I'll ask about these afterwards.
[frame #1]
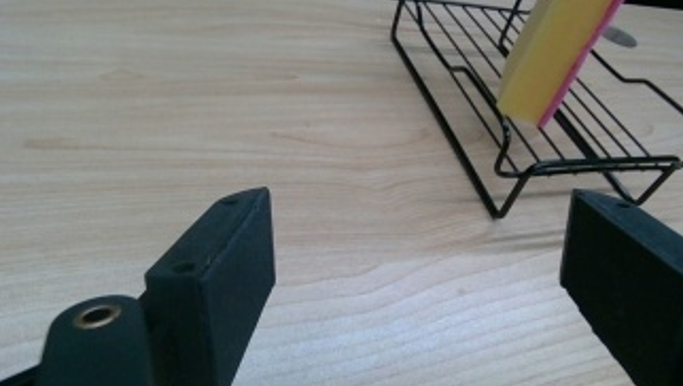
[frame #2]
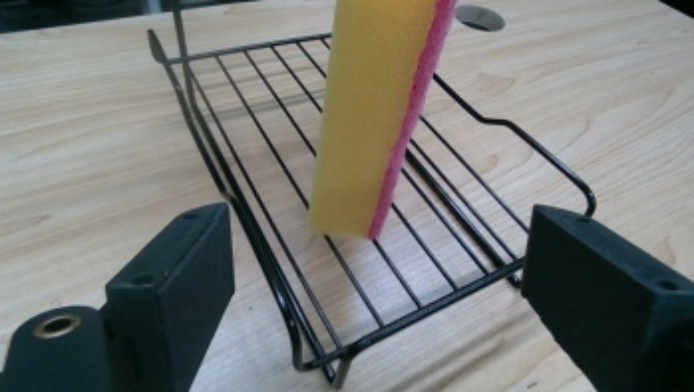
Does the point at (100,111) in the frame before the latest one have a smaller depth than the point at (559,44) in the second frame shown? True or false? True
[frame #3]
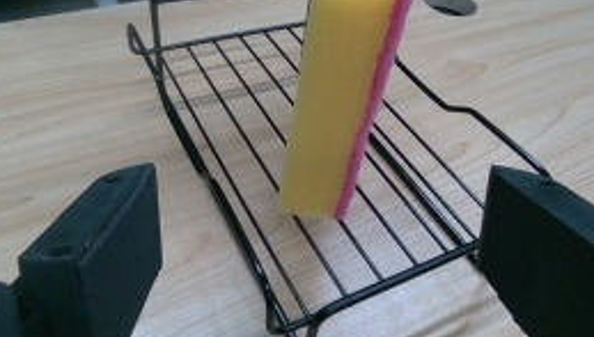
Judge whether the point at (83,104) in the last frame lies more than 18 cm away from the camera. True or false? True
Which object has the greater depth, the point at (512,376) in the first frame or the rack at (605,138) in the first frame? The rack at (605,138) in the first frame
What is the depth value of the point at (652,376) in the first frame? Around 6.9 cm
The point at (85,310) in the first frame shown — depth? Around 6.6 cm
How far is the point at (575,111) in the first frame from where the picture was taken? Around 34.8 cm
